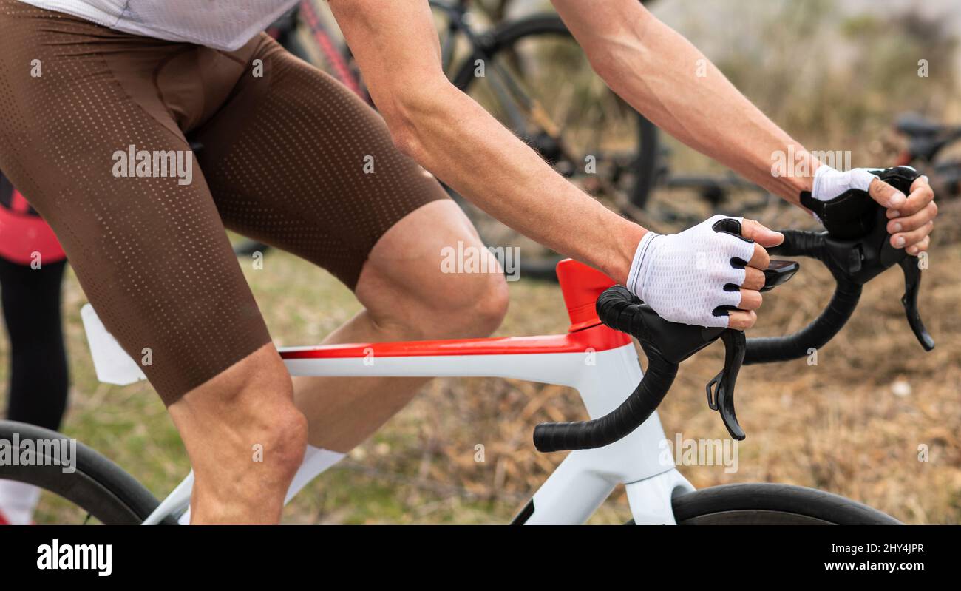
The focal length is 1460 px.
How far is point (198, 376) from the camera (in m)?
1.64
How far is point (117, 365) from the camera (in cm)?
177.4
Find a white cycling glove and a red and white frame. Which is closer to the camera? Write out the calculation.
White cycling glove: pixel (691, 273), depth ≈ 140.0 cm
Red and white frame: pixel (531, 362), depth ≈ 162.6 cm
Compare the depths: 140.0 < 162.6
Closer: white cycling glove
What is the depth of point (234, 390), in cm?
165.0
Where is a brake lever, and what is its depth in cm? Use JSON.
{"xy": [873, 243], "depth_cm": 162.6}
